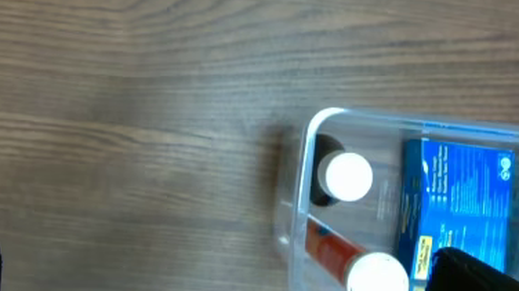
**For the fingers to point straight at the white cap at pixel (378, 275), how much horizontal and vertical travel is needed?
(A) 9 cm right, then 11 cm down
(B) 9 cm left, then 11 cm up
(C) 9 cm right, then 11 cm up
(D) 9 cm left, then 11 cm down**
(A) 9 cm right, then 11 cm down

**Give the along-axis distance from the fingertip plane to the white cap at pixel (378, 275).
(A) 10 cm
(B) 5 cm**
(A) 10 cm

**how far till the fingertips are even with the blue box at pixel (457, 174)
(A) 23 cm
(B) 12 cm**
(A) 23 cm

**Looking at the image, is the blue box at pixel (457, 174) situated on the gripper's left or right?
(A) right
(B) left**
(A) right

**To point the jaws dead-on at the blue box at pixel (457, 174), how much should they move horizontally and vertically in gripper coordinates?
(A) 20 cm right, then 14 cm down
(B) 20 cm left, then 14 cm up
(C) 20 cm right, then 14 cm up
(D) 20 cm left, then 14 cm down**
(A) 20 cm right, then 14 cm down

